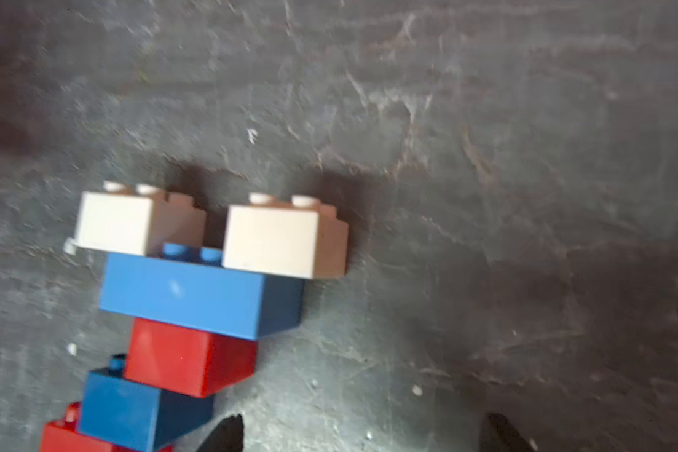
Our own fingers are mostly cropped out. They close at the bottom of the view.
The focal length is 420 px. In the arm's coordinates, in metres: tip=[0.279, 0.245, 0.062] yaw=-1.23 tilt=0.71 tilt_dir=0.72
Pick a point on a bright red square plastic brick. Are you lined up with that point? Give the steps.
Bright red square plastic brick: pixel (185, 360)
Spot straight below the gripper: (404, 395)
Error right in the image ≈ -0.065 m
Error up in the image ≈ 0.011 m
Image right, in the arm's axes = (cos(yaw), sin(yaw)) = (cos(-1.23), sin(-1.23)) = (0.334, -0.942)
Image up, in the arm's axes = (-sin(yaw), cos(yaw)) = (0.942, 0.334)
Move = error right × image right + error up × image up = -0.065 × (0.334, -0.942) + 0.011 × (0.942, 0.334) = (-0.011, 0.065) m
Target = tip + move = (0.279, 0.245) + (-0.011, 0.065) = (0.268, 0.310) m
Length of the move = √((-0.011)² + 0.065²) = 0.066 m
Lined up (within 0.02 m)? 0.066 ≥ 0.02, so no
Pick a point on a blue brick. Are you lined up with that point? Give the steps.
Blue brick: pixel (185, 291)
Spot straight below the gripper: (404, 395)
Error right in the image ≈ -0.066 m
Error up in the image ≈ 0.032 m
Image right, in the arm's axes = (cos(yaw), sin(yaw)) = (cos(-1.23), sin(-1.23)) = (0.334, -0.942)
Image up, in the arm's axes = (-sin(yaw), cos(yaw)) = (0.942, 0.334)
Move = error right × image right + error up × image up = -0.066 × (0.334, -0.942) + 0.032 × (0.942, 0.334) = (0.008, 0.073) m
Target = tip + move = (0.279, 0.245) + (0.008, 0.073) = (0.287, 0.318) m
Length of the move = √(0.008² + 0.073²) = 0.073 m
Lined up (within 0.02 m)? 0.073 ≥ 0.02, so no
